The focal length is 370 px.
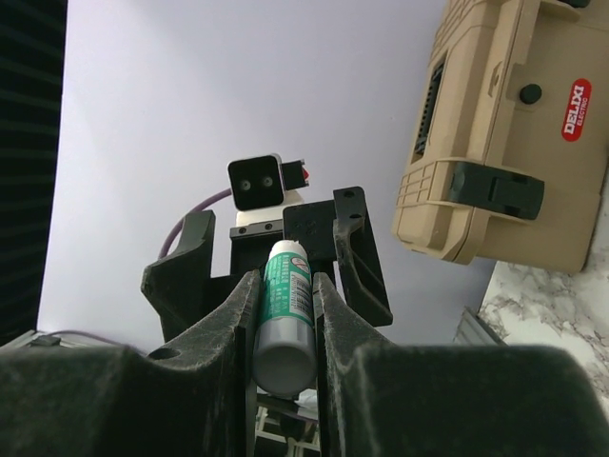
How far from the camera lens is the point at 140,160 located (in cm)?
76.7

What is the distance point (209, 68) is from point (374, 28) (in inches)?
12.66

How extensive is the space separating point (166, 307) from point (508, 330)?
1.996 feet

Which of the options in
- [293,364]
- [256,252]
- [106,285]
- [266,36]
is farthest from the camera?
[106,285]

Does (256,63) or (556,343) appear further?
(256,63)

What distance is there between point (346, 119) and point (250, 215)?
48.8cm

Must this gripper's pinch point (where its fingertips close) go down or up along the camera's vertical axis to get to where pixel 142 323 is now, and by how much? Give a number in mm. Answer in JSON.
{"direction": "down", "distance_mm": 190}

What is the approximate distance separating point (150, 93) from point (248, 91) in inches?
7.80

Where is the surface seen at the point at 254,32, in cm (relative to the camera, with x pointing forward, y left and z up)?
(70.2, 10.0, 37.6)

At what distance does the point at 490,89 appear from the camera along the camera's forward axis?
446 millimetres

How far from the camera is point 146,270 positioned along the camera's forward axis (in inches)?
6.54

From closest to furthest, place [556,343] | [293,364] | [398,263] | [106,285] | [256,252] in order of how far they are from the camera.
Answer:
1. [293,364]
2. [256,252]
3. [556,343]
4. [398,263]
5. [106,285]

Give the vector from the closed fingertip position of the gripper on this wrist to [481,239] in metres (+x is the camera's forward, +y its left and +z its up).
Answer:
(0.288, -0.210, 0.010)

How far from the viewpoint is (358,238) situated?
0.24 metres

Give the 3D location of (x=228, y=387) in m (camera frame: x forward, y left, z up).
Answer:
(0.081, 0.017, -0.034)

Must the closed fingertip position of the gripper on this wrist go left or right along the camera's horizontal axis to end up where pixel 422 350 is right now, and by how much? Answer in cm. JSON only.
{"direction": "right", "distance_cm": 1.6}

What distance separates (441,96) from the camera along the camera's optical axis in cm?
53.8

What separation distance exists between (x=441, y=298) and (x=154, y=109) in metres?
0.71

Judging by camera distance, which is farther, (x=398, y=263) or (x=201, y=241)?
(x=398, y=263)

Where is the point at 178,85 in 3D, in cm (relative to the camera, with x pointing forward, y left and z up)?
(73.0, 25.4, 28.8)

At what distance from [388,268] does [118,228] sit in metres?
0.59

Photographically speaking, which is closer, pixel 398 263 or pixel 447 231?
pixel 447 231

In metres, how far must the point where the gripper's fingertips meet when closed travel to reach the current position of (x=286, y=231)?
0.12

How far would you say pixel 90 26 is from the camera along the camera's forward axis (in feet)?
2.36

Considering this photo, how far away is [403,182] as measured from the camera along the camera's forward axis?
25.13 inches

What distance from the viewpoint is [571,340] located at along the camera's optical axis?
0.47 meters

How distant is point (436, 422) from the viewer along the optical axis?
3.0 centimetres
